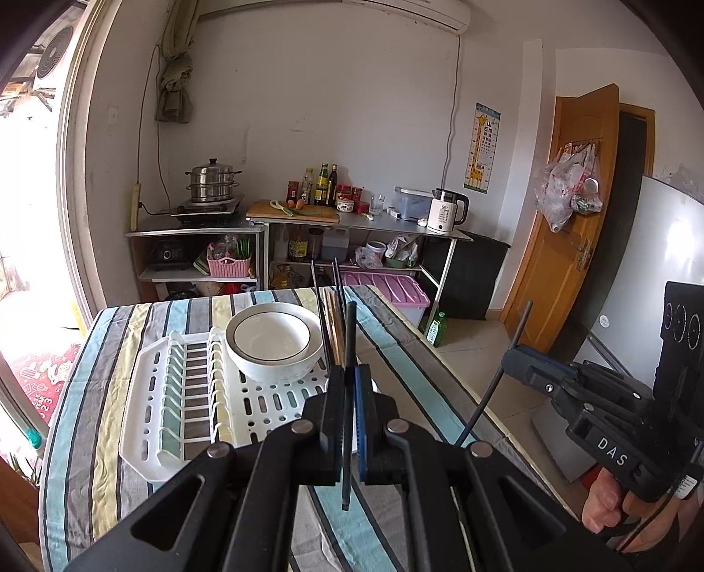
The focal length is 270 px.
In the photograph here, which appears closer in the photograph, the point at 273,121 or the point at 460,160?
the point at 273,121

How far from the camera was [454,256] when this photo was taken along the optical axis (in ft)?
5.765

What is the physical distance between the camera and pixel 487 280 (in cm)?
189.2

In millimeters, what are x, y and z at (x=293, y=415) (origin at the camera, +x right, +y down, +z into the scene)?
(-76, 158, 354)

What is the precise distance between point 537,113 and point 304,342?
2199 mm

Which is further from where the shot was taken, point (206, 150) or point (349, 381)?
point (206, 150)

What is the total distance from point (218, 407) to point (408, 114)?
70.55 inches

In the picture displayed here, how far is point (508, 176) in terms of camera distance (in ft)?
5.541

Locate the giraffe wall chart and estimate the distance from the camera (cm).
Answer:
(483,148), 155.7 cm

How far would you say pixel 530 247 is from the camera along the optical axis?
1.730 m

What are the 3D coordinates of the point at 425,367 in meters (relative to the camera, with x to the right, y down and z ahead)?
(0.146, 0.122, 0.488)

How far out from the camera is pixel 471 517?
0.049 m

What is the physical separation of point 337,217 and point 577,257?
134.9 cm

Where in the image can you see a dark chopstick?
(350,335)

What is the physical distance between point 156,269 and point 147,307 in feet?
3.037

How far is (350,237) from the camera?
170.6cm

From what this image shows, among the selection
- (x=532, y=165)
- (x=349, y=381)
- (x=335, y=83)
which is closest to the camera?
(x=349, y=381)

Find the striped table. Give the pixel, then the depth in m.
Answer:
(132, 335), 0.424 m

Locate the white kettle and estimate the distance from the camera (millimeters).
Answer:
[447,214], 1305 millimeters

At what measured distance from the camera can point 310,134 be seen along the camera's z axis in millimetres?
1365

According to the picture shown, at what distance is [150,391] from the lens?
1.063ft
